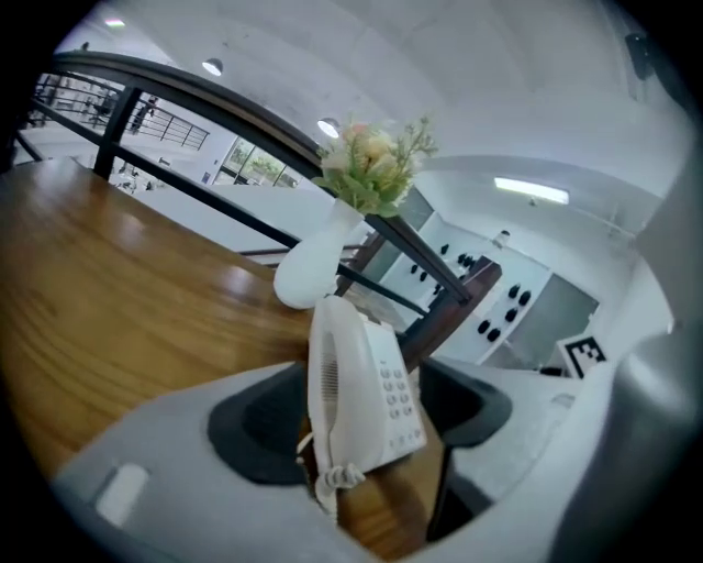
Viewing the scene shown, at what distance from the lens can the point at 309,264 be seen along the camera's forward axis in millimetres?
312

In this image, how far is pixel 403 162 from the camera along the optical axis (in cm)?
19.8

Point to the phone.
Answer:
(363, 381)

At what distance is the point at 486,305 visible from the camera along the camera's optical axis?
291.3 cm

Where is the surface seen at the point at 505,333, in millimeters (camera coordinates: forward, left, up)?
(2453, -2863, -1005)

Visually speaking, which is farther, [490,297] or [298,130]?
[490,297]

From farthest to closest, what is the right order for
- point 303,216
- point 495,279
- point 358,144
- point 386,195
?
point 303,216, point 495,279, point 386,195, point 358,144

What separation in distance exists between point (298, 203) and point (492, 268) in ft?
6.816

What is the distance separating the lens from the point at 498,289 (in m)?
2.798

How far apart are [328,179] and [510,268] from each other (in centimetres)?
404.6

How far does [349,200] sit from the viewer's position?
0.267 m

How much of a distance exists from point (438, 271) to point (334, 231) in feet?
2.213

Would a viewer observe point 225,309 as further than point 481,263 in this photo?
No

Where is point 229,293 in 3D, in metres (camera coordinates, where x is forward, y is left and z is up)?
(0.277, 0.247, -0.023)

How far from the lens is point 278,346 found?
10.36 inches

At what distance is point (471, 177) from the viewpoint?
9.595ft

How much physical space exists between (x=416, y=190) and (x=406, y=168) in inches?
164.04

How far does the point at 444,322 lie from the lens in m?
1.191
